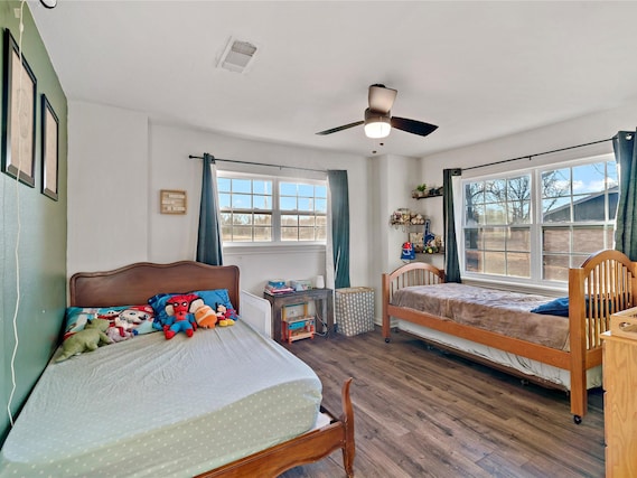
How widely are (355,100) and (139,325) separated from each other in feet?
8.24

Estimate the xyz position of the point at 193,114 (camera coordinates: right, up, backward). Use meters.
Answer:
(-1.16, 1.15, -3.15)

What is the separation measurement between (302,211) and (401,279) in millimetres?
1613

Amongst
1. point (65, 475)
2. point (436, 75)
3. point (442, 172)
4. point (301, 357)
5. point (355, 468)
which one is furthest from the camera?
point (442, 172)

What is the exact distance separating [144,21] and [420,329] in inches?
138

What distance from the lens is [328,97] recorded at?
2.70 meters

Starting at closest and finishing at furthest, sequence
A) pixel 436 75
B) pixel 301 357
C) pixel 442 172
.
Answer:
pixel 436 75
pixel 301 357
pixel 442 172

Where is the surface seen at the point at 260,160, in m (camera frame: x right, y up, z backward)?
(-0.70, 0.94, -4.05)

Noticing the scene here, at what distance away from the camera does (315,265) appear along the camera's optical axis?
177 inches

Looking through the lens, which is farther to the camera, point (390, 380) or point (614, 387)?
point (390, 380)

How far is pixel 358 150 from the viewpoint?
14.6 feet

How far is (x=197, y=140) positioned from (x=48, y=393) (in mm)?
2693

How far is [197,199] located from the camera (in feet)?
12.1

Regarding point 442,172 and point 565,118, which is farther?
point 442,172

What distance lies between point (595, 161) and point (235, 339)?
3667 mm

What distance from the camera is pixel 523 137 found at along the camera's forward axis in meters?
3.62

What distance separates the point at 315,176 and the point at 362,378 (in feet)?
8.40

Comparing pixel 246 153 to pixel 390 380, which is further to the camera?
pixel 246 153

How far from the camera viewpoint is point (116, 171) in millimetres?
3070

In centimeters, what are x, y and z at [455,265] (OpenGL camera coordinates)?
(175, -34, -420)

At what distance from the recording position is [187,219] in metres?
3.62

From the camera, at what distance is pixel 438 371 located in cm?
310

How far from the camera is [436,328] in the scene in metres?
3.37
